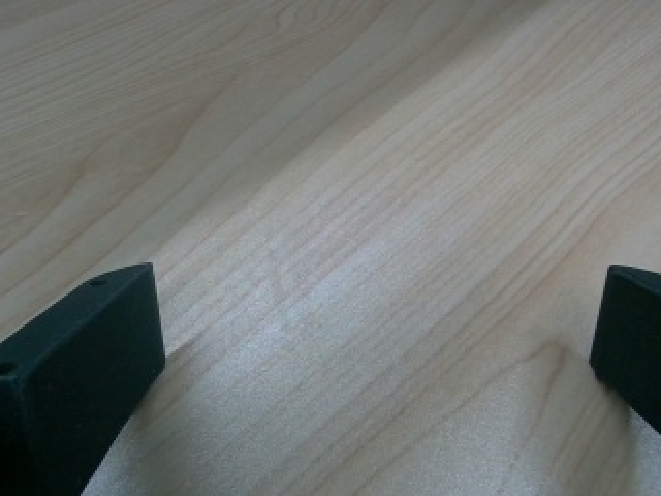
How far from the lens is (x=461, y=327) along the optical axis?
11.6 cm

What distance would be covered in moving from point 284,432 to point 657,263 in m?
0.11

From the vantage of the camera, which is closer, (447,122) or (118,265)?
(118,265)

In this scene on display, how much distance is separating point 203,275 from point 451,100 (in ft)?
0.37

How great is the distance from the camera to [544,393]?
10.5 centimetres

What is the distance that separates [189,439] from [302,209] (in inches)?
2.81

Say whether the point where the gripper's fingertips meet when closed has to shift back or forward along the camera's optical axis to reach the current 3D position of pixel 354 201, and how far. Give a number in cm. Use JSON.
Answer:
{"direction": "forward", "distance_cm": 2.9}

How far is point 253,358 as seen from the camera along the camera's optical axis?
0.11 m

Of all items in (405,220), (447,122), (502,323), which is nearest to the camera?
(502,323)

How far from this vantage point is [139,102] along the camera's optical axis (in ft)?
0.56

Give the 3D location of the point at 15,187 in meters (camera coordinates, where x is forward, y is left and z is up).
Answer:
(0.146, 0.102, 0.020)

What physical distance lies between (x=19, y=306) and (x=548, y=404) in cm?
13.6

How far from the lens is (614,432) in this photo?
0.10 metres

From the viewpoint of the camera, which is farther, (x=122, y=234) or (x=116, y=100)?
(x=116, y=100)

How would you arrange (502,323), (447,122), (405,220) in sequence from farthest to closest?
1. (447,122)
2. (405,220)
3. (502,323)

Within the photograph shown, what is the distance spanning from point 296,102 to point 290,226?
2.37 inches

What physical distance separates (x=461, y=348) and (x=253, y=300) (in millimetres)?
56

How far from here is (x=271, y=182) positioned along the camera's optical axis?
147 mm

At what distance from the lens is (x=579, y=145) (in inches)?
6.10

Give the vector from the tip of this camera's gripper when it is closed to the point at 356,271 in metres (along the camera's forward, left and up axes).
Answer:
(0.014, 0.004, 0.001)

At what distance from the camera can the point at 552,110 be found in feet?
0.55

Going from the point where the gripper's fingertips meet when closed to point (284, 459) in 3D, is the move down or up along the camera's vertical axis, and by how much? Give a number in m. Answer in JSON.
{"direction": "down", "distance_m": 0.039}

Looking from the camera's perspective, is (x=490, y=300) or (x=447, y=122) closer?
(x=490, y=300)

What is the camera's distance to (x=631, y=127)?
160mm

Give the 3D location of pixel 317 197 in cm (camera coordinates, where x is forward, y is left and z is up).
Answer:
(14.3, 0.4, 1.6)

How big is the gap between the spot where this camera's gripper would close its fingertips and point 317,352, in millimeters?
24

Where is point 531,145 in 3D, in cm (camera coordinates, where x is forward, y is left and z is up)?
(15.6, -7.1, 3.6)
